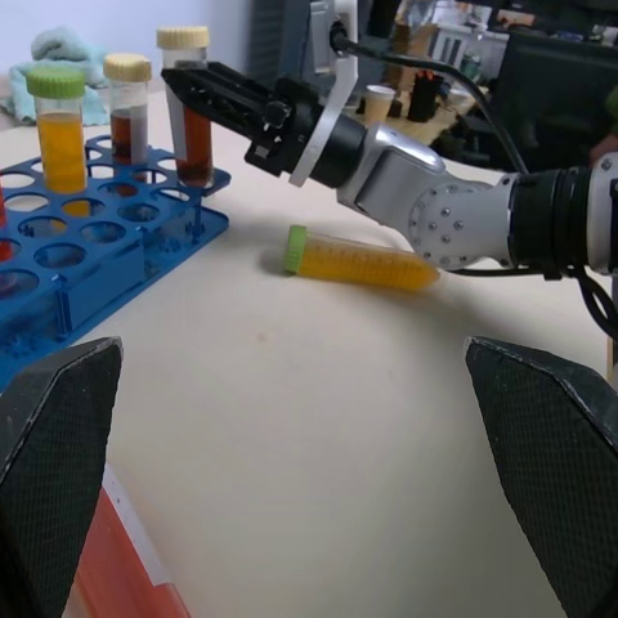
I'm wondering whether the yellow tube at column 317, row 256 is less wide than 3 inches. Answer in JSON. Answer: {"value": true}
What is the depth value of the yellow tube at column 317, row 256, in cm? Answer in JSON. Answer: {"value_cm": 36.5}
